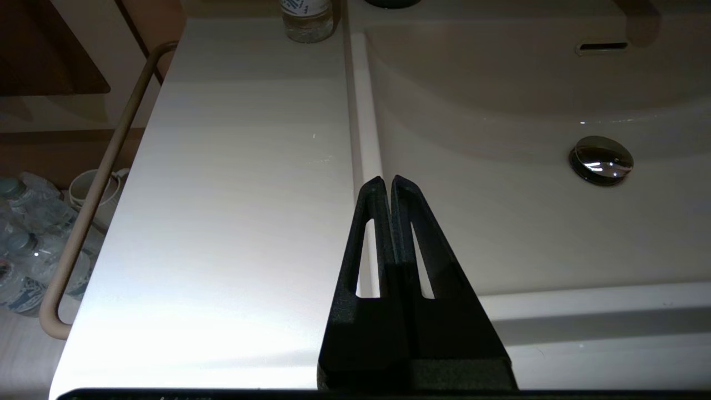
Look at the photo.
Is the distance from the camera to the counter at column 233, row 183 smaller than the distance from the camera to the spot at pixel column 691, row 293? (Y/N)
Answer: N
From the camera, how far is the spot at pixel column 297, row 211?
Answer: The image puts the spot at pixel column 297, row 211 at a depth of 32.1 cm.
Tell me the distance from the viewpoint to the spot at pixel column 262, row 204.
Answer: From the viewpoint of this photo, the spot at pixel column 262, row 204 is 32.4 cm away.
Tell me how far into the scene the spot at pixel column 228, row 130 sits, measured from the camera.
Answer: In camera coordinates, the spot at pixel column 228, row 130 has a depth of 37.9 cm.
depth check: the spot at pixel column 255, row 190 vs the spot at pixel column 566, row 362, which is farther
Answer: In this photo, of the spot at pixel column 255, row 190 and the spot at pixel column 566, row 362, the more distant one is the spot at pixel column 255, row 190.
